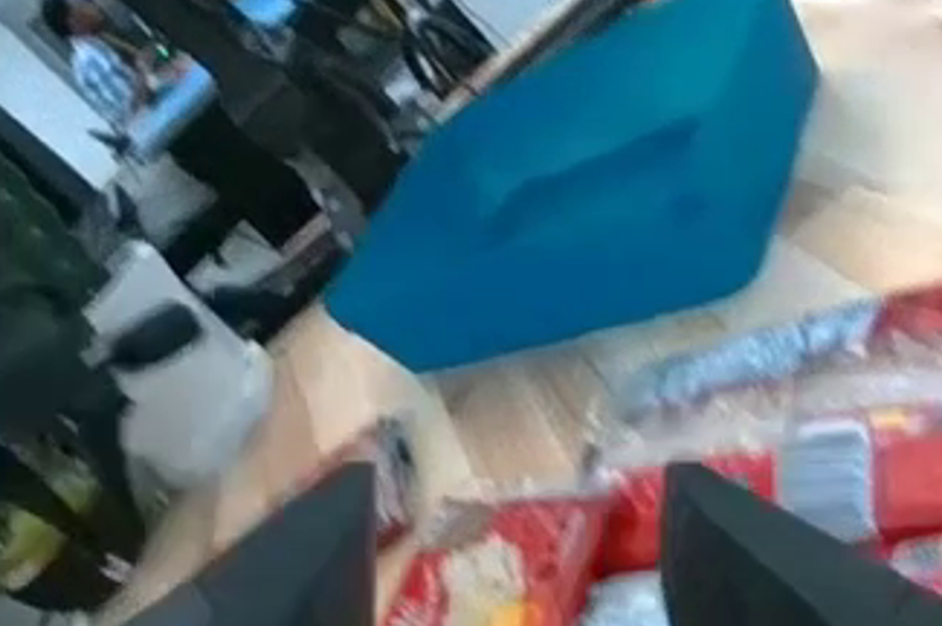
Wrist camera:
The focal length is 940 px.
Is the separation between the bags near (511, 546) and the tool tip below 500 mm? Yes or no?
Yes.

